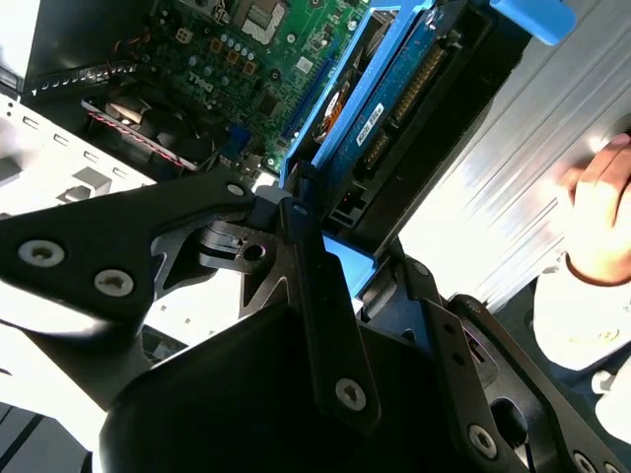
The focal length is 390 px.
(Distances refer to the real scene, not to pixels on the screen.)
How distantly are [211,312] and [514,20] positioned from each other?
538 mm

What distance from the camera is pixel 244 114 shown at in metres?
0.41

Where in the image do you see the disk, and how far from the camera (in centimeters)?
[394,109], 11.9 centimeters

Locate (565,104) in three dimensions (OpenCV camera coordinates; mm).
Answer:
(252, -130, 386)

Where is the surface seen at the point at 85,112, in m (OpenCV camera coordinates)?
(-0.178, -0.095, 0.300)

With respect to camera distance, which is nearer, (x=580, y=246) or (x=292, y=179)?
(x=292, y=179)

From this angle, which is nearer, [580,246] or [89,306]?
[89,306]

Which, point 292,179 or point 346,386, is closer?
point 346,386

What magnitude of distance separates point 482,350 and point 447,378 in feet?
0.11

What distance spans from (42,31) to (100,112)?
2.43 inches

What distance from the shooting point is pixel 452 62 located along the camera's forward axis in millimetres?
110

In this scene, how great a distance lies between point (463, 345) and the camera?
0.304 feet

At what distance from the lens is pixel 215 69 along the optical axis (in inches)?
15.30

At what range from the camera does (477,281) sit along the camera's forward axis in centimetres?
50.1

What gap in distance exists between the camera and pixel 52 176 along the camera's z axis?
18.81 inches

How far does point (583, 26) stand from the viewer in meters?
0.35

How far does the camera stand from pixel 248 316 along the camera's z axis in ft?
0.27

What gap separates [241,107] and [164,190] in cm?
33.5
